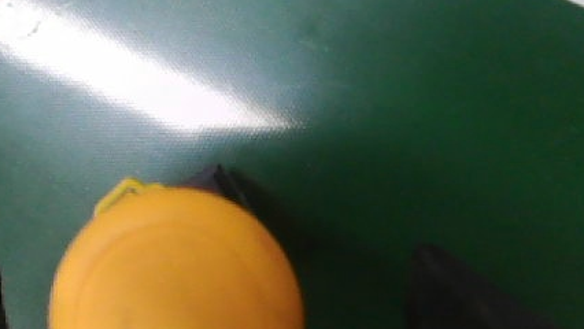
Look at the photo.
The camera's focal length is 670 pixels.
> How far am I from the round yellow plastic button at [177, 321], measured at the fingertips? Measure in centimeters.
Roughly 2.3 centimeters.
